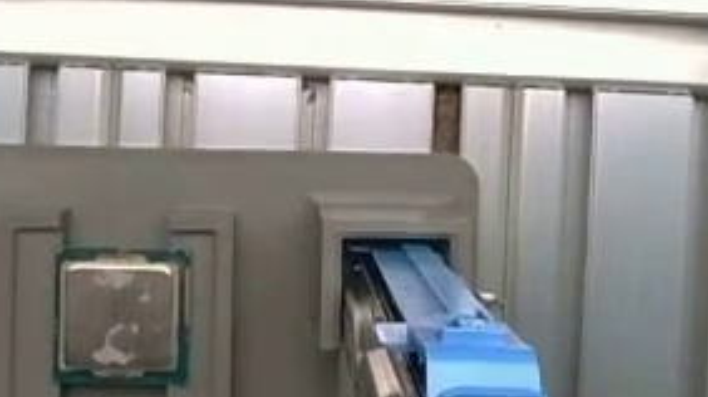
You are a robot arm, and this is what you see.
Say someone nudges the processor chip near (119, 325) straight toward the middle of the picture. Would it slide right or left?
right
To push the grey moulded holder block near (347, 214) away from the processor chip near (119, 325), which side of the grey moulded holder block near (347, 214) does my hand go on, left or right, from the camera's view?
left
